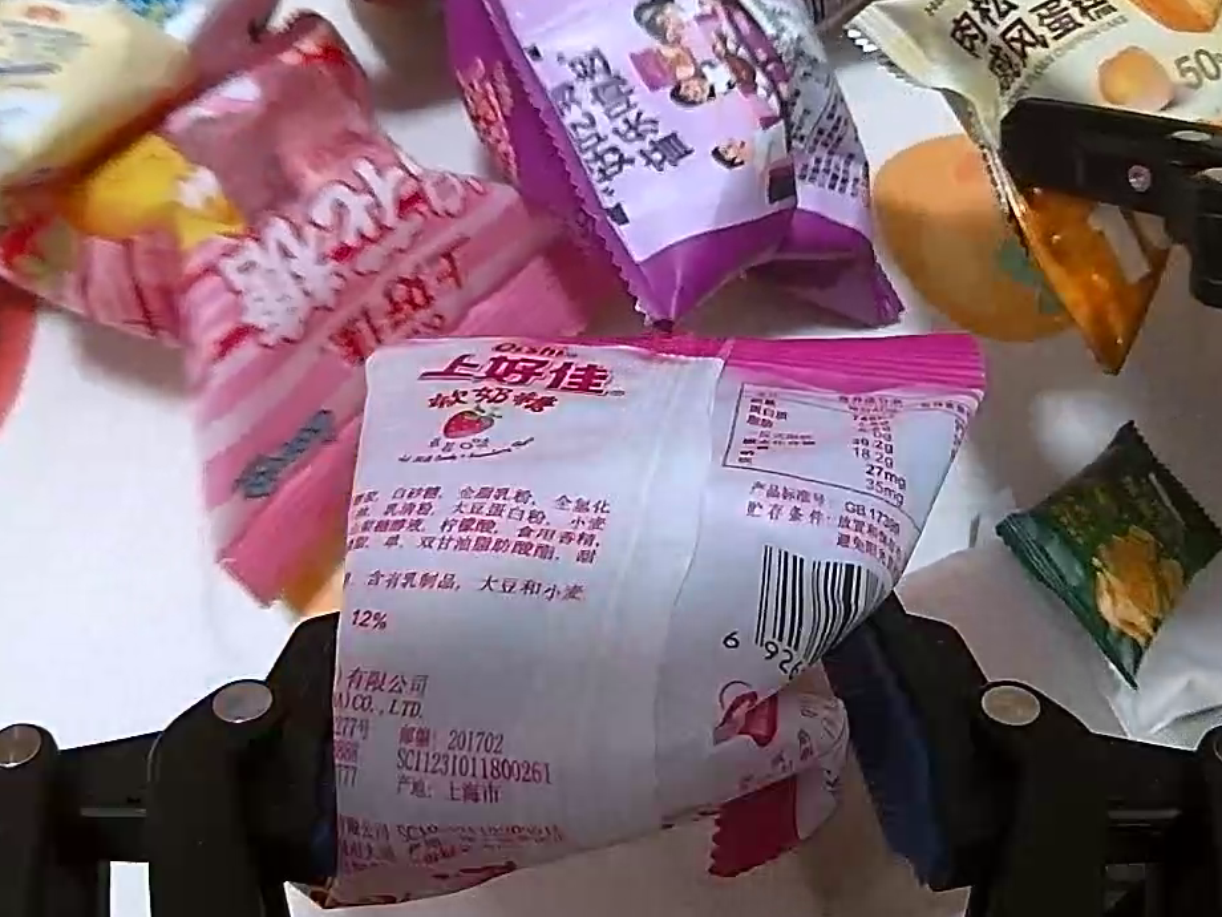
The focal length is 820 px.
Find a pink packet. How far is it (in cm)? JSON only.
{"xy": [655, 88], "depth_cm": 15.6}
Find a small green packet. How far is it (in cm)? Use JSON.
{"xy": [1120, 537], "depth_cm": 18.0}
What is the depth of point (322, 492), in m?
0.156
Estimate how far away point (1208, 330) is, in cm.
23.1
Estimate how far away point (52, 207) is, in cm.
14.5
